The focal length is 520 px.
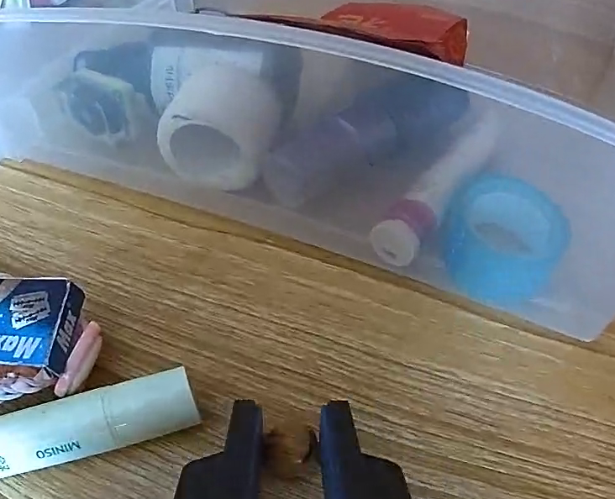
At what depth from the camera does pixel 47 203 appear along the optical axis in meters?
0.18

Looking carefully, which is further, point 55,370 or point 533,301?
point 533,301

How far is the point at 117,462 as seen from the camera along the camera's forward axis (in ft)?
0.39

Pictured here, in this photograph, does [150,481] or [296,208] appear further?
[296,208]

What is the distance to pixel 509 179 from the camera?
0.12 m

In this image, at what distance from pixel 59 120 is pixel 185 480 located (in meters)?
0.14

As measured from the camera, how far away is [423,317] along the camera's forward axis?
151 millimetres

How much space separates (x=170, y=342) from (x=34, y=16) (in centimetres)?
10.9

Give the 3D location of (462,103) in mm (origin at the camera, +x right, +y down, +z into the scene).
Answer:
(34, -32, 106)

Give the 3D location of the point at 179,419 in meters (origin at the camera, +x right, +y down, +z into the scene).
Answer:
(-0.031, 0.041, 0.119)

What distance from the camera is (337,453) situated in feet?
0.32

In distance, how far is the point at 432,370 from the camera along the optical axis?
14.0cm

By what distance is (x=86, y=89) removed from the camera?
0.15m

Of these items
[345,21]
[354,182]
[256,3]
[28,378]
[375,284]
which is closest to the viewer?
[28,378]

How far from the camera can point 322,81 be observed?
0.12 meters

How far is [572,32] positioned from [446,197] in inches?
6.18

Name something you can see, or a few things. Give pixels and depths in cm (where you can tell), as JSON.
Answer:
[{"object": "green tube", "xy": [24, 461], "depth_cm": 10.6}, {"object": "clear plastic bin", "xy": [614, 272]}, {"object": "small brown bead", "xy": [289, 449], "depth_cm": 12.3}, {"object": "braided band", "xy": [79, 373]}]
